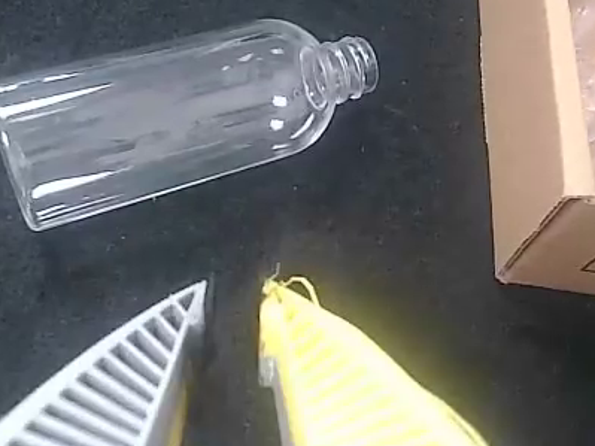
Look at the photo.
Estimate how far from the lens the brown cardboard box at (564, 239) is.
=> 18.1 cm
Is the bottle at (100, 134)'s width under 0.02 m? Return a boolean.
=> false
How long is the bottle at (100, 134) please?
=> 11.3 cm
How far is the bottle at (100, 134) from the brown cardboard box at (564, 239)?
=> 12.8 cm
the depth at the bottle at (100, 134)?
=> 18.4 cm
